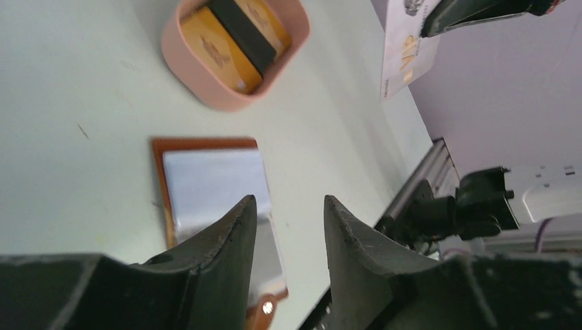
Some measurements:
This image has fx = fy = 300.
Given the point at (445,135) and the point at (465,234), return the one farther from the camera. The point at (445,135).
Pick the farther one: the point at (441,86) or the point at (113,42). The point at (441,86).
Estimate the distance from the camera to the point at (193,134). Approximately 25.7 centimeters.
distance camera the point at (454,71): Approximately 65.9 centimeters.
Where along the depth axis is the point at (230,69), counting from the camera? Approximately 28.7 centimeters.
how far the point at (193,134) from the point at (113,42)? Approximately 9.1 centimeters.
